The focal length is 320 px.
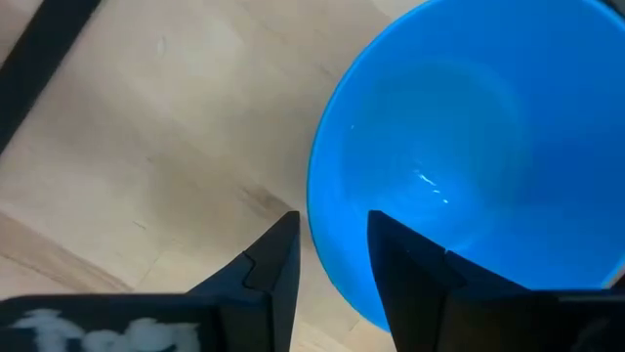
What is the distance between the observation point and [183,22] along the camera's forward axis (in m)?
0.124

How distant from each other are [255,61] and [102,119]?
67 millimetres

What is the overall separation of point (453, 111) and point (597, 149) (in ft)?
0.183

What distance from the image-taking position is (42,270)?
5.52 inches

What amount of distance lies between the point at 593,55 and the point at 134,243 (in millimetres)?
195

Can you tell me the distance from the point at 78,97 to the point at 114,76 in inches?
0.66

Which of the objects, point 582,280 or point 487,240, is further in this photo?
point 487,240

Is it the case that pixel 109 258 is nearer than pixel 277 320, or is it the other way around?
pixel 277 320

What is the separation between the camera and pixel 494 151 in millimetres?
145

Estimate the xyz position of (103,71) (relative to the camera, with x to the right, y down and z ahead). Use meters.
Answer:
(-0.083, -0.041, 0.125)

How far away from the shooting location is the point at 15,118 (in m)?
0.126

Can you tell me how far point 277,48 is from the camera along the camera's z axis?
0.425 feet

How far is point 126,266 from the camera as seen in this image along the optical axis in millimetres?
144

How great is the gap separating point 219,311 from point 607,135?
15.5 centimetres

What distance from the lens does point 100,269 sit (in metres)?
0.143

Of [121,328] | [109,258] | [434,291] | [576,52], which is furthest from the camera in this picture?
[109,258]

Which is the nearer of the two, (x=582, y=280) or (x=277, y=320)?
(x=277, y=320)

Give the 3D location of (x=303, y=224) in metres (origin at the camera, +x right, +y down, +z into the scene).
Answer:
(-0.004, 0.023, 0.148)

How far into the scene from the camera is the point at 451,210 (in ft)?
0.493

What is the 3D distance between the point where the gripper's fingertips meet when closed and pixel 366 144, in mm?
45

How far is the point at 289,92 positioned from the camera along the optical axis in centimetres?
13.4

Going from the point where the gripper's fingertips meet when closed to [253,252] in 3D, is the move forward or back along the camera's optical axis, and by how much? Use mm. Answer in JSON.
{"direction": "back", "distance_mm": 36}

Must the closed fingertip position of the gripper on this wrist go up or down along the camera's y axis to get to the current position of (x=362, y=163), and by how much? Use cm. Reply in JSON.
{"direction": "up", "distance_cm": 2.3}

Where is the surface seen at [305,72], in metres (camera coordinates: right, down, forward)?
(-0.002, -0.042, 0.133)

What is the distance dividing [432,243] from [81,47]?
14.3 cm

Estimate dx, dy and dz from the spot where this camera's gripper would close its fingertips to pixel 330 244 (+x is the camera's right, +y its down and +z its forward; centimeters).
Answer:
(-0.4, 0.6, 0.4)

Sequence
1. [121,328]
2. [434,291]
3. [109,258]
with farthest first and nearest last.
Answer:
1. [109,258]
2. [434,291]
3. [121,328]
